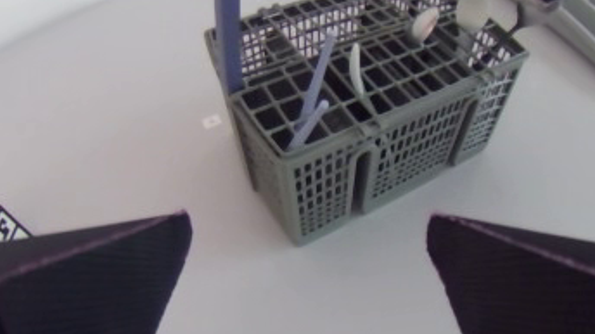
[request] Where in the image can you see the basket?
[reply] <367, 149>
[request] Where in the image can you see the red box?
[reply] I don't see a red box.
